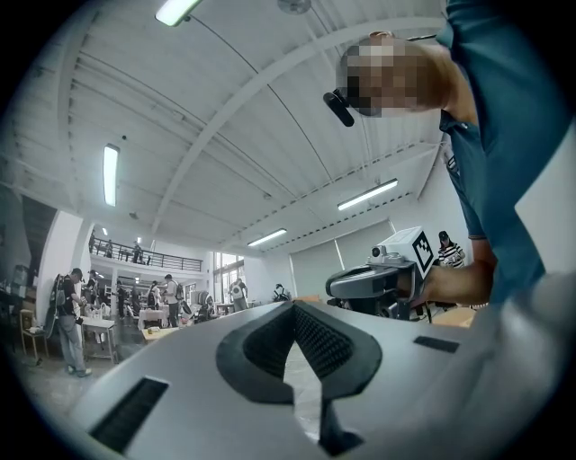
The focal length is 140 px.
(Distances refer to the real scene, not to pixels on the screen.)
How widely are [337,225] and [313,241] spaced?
34.77 inches

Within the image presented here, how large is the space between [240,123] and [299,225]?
2689 millimetres

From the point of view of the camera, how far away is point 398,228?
9.831 feet

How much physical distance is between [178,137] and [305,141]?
1443mm

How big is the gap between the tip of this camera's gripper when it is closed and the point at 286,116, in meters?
1.61

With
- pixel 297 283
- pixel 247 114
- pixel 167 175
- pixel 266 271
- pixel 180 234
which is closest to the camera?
pixel 247 114

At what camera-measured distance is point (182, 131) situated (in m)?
1.01

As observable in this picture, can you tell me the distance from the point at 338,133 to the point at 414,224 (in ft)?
10.33

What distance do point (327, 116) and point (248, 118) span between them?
824 millimetres

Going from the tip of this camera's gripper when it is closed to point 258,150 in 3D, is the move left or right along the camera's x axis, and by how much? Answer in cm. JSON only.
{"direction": "left", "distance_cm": 36.8}

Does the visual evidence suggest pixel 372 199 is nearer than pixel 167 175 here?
No

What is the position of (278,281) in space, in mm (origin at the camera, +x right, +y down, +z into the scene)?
(-353, 1731, 4439)

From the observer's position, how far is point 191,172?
4.949 feet

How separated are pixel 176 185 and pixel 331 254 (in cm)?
393.4

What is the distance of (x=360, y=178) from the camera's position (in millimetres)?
2009

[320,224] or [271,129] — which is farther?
[320,224]

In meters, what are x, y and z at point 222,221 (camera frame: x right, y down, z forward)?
(-1.412, -0.199, 2.732)

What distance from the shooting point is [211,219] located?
2.59 metres

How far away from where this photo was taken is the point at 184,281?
190.58 inches

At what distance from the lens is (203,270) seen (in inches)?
203.57

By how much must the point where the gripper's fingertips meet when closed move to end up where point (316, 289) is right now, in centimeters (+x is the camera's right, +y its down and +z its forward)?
(82.0, 173.9, 377.9)

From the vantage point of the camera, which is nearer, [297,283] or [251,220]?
[251,220]

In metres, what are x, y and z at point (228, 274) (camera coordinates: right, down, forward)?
(-2.361, 1.705, 4.899)

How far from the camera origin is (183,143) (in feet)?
3.70

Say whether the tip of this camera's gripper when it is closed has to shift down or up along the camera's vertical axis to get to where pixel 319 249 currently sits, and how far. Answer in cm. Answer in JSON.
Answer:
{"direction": "down", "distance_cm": 52.7}

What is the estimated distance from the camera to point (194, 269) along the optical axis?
509.2 cm

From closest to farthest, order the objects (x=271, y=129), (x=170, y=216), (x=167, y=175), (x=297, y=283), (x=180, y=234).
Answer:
(x=271, y=129), (x=167, y=175), (x=170, y=216), (x=180, y=234), (x=297, y=283)
